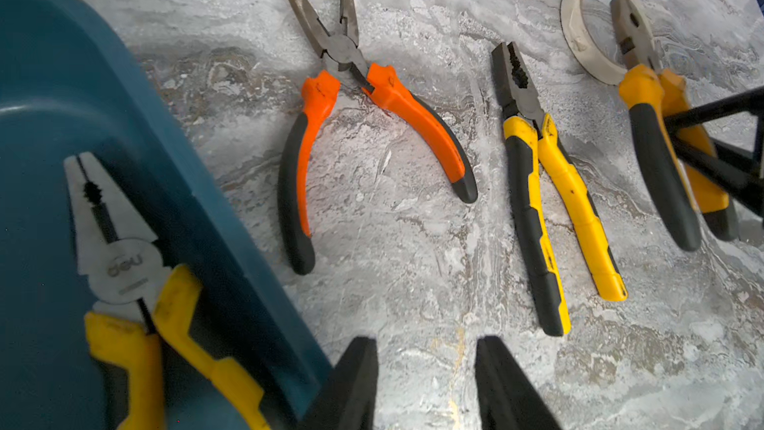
[request] To centre the tape roll at (599, 66) in the next shot, should the wrist yaw right or left?
[reply] right
[request] If one person said the tape roll at (599, 66) is left of the orange pliers at (335, 45) and another said the orange pliers at (335, 45) is left of the tape roll at (599, 66), which claim would be right, the second claim or the first claim?
[reply] the second claim
